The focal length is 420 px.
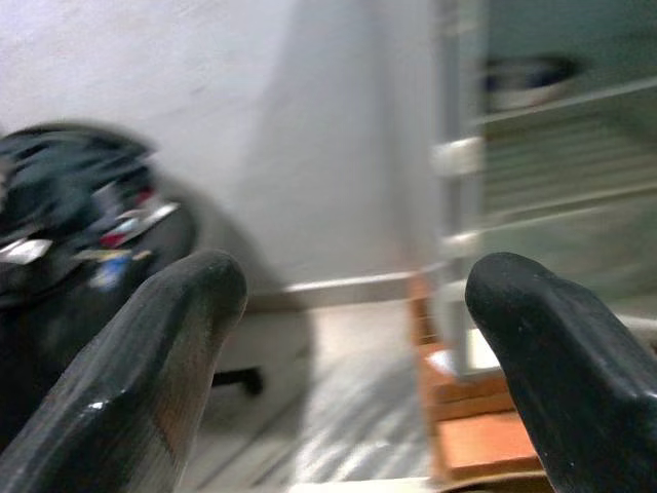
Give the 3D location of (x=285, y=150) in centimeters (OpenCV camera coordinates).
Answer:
(-10.7, -23.0, 96.2)

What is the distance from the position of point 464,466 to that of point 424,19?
0.752 metres

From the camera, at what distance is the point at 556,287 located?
7.5 cm

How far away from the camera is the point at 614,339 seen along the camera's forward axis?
0.204 ft

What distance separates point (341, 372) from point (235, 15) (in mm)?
843

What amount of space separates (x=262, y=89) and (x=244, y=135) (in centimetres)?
11.1

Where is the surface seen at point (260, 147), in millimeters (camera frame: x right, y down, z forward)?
(-167, -237, 961)

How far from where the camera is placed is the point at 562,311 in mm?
69

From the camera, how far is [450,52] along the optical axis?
404 mm

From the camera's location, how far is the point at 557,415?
69 mm

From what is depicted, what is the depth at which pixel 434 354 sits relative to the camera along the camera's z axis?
80.2 centimetres

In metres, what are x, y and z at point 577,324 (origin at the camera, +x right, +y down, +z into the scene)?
(0.039, 0.012, 0.065)

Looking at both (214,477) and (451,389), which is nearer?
(451,389)

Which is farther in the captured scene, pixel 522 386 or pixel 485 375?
pixel 485 375

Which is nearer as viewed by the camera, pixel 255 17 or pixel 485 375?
pixel 485 375

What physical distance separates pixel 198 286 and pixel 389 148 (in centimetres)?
91.2

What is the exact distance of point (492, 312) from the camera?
89 millimetres

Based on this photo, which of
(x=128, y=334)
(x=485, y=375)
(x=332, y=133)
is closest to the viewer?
(x=128, y=334)

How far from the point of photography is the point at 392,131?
92.3 cm

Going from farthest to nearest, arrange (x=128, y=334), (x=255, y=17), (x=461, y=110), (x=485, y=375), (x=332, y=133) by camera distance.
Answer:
(x=332, y=133), (x=255, y=17), (x=485, y=375), (x=461, y=110), (x=128, y=334)

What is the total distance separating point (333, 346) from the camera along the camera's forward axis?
111.0 centimetres

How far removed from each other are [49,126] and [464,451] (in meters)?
1.106

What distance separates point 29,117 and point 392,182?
0.867 meters
